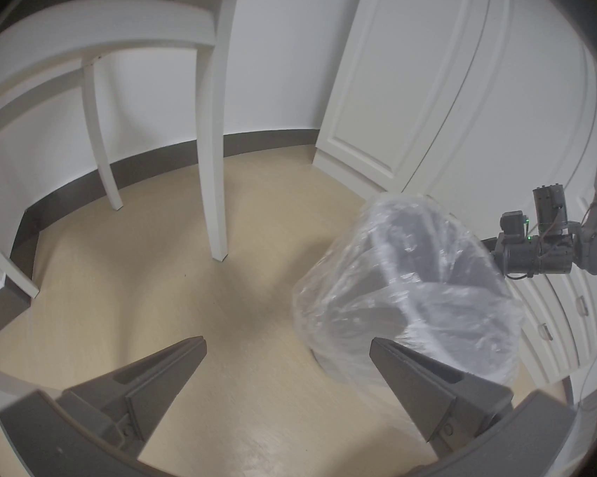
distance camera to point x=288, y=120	77.9 cm
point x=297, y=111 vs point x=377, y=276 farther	point x=297, y=111
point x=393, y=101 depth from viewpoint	46.1 cm
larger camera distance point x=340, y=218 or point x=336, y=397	point x=340, y=218
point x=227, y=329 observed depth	27.1 cm
